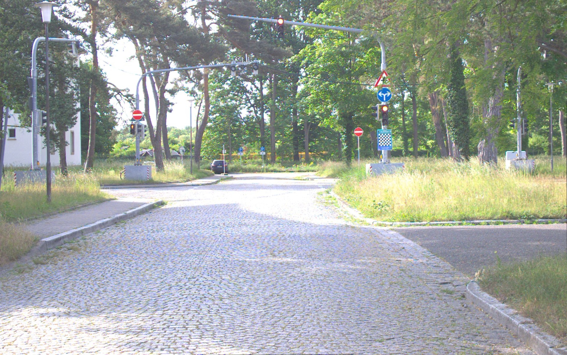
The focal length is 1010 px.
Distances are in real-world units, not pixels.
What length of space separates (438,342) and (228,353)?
1.83 meters

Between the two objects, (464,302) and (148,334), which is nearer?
(148,334)

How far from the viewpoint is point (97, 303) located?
10737mm

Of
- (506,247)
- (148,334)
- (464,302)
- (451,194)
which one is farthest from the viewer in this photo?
(451,194)

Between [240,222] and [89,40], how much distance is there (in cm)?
3444

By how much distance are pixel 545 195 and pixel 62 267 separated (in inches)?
519

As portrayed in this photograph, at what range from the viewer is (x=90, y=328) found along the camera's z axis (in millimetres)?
9072

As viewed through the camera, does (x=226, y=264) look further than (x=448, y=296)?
Yes

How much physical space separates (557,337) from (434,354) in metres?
1.02

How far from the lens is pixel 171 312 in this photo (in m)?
9.89

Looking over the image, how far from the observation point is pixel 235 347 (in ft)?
26.8

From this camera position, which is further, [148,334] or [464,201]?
[464,201]

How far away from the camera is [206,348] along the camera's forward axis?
815cm

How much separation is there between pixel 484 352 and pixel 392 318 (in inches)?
61.2

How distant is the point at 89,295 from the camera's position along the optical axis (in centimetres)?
1142

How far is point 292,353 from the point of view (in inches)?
309

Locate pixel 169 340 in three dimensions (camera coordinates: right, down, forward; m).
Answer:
(-0.93, 1.38, 8.46)

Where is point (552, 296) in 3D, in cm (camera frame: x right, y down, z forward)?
(249, 112, 930)

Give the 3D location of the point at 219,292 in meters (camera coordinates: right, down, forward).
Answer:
(-0.70, 1.33, 11.46)

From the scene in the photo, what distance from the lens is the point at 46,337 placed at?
8.75 metres

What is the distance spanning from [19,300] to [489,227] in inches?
491

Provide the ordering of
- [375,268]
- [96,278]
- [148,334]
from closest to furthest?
[148,334]
[96,278]
[375,268]

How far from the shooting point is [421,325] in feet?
30.4
